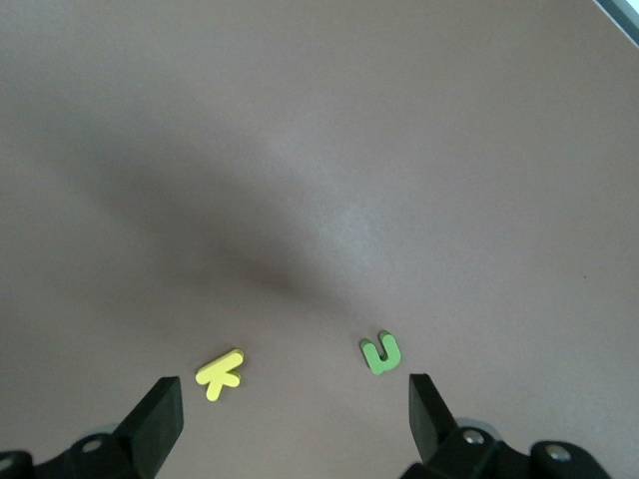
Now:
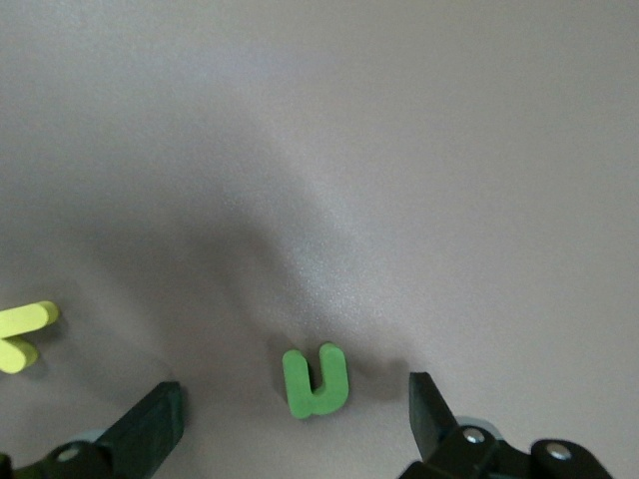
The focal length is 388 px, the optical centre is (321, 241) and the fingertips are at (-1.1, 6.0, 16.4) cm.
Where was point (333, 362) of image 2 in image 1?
[389, 342]
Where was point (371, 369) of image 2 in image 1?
[411, 340]
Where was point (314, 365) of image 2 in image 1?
[379, 345]
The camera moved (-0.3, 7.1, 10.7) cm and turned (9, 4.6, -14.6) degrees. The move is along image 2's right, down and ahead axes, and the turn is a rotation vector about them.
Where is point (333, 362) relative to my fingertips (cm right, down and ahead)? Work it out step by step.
Match in image 1: (389, 342)
Lens distortion: small
Without the rotation = (389, 342) rotated by (-9, -4.6, 14.6) degrees = (324, 420)
Disparity in y = 420 - 362 = 58 px
Pixels from centre = 420 - 241 = 179 px
Depth = (focal length · move down - pixels from centre · move ahead) / disparity = (388 · 7.1 - 179 · 10.7) / 58 = (2754.8 - 1915.3) / 58 = 839.5 / 58 = 14.5 cm
Right of the camera = (x - centre x) · depth / focal length = (333 - 321) · 14.5 / 388 = 0.4 cm
Down from the camera = (y - centre y) · depth / focal length = (362 - 241) · 14.5 / 388 = 4.5 cm
From the fingertips = (right, down, depth) - fingertips = (0.4, 4.5, 14.5) - (-1.1, 6.0, 16.4) = (1.5, -1.5, -1.9) cm
Would closing now pinch that exact spot? maybe
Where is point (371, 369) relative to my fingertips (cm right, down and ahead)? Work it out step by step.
Match in image 1: (411, 340)
Lens distortion: small
Without the rotation = (411, 340) rotated by (-9, -4.6, 14.6) degrees = (346, 423)
Disparity in y = 423 - 369 = 54 px
Pixels from centre = 423 - 241 = 182 px
Depth = (focal length · move down - pixels from centre · move ahead) / disparity = (388 · 7.1 - 182 · 10.7) / 54 = (2754.8 - 1947.4) / 54 = 807.4 / 54 = 15.0 cm
Right of the camera = (x - centre x) · depth / focal length = (371 - 321) · 15.0 / 388 = 1.9 cm
Down from the camera = (y - centre y) · depth / focal length = (369 - 241) · 15.0 / 388 = 4.9 cm
From the fingertips = (right, down, depth) - fingertips = (1.9, 4.9, 15.0) - (-1.1, 6.0, 16.4) = (3.0, -1.1, -1.4) cm
Would closing now pinch that exact spot? maybe
